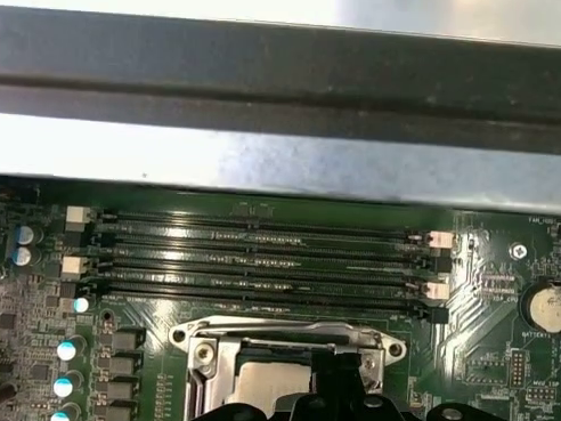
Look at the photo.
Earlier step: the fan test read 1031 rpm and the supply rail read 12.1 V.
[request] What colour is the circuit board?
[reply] Green
[request] How far does point 317,168 lie from the point of view of this shot? Round it.
[reply] 5 centimeters.
[request] Give me the range from the camera to the spot at 286,334. Round it.
[reply] The spot at 286,334 sits about 19 centimeters away.
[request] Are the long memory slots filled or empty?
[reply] They look empty
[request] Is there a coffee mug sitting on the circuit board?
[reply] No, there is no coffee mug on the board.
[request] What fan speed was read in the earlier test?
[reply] The fan speed was 1031 rpm.
[request] What's the distance from my viewpoint to the round coin battery at 547,305? Round it.
[reply] Depth: 19 centimeters.
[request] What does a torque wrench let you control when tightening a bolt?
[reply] How much turning force is applied
